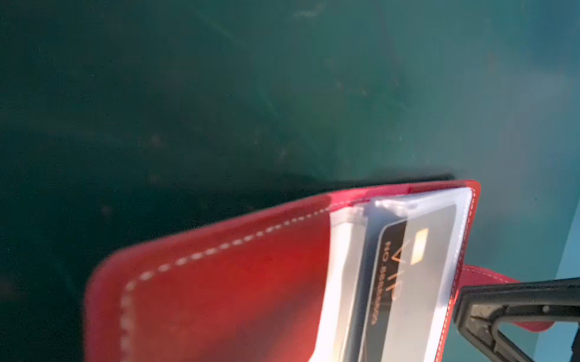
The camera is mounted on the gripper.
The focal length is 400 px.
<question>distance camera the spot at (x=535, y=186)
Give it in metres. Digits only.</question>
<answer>0.274</answer>
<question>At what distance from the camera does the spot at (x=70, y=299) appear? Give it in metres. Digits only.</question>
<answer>0.070</answer>
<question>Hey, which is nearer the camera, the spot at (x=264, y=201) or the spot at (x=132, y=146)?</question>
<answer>spot at (x=132, y=146)</answer>
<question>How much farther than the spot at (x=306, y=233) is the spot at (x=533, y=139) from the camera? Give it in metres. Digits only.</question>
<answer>0.139</answer>
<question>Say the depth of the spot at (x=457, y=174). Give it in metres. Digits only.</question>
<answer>0.159</answer>
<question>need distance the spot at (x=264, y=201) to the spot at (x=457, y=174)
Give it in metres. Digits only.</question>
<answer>0.103</answer>
